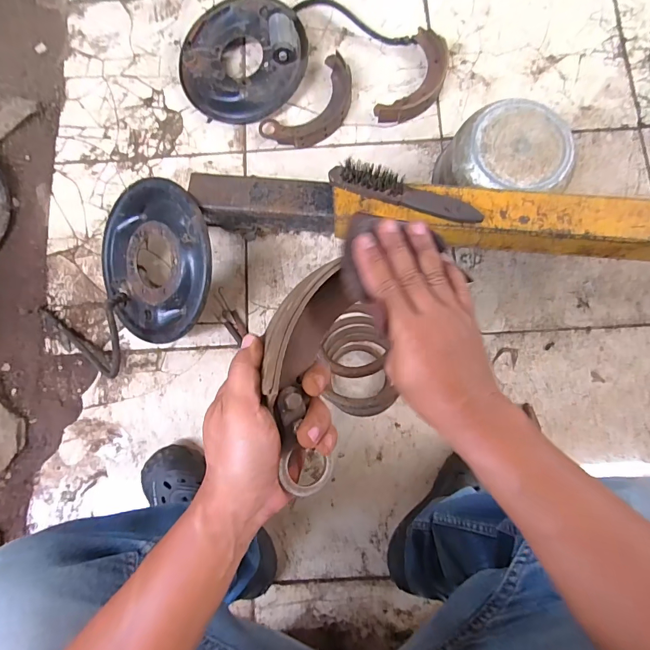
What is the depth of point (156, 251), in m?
0.65
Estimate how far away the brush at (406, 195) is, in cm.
57.8
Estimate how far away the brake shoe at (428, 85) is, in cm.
80.2
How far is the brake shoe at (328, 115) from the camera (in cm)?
80.3
